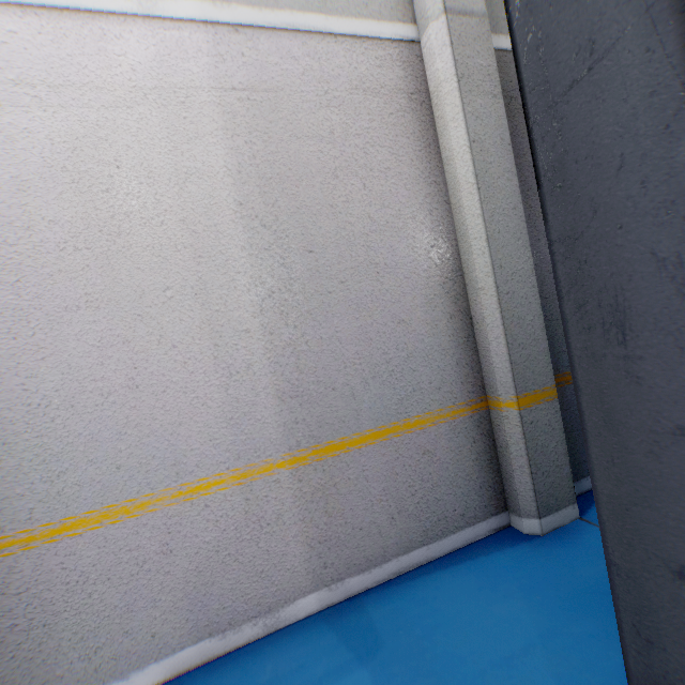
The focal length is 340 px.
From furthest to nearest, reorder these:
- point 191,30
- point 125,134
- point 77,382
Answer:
point 191,30
point 125,134
point 77,382

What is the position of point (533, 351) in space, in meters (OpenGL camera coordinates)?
(1.49, -0.07, -2.68)

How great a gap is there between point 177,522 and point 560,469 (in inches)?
110

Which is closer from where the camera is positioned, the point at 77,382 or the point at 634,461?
the point at 634,461

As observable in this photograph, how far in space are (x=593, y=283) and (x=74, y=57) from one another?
2.93 meters

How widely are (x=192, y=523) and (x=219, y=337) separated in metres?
1.16

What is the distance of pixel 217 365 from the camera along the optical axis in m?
2.19

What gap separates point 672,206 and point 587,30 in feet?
1.36

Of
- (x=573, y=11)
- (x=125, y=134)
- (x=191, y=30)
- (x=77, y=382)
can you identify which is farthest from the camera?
(x=191, y=30)

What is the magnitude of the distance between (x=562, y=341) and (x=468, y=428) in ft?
4.07

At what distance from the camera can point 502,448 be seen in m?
2.75

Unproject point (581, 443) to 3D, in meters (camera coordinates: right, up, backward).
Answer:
(2.16, -0.92, -3.10)

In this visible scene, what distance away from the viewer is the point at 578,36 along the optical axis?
726 millimetres

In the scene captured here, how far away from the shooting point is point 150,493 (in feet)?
6.72

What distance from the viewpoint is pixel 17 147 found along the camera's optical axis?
1.92 meters

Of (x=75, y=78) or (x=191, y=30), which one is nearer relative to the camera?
(x=75, y=78)

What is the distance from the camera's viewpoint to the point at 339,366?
2.44 m

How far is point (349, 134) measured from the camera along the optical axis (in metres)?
2.54

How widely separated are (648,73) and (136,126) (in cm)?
249

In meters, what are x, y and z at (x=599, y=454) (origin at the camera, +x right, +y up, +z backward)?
(0.64, -0.28, -0.86)

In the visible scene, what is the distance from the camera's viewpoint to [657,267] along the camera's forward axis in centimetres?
67

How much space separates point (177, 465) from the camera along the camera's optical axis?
2098mm

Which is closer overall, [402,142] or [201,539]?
[201,539]
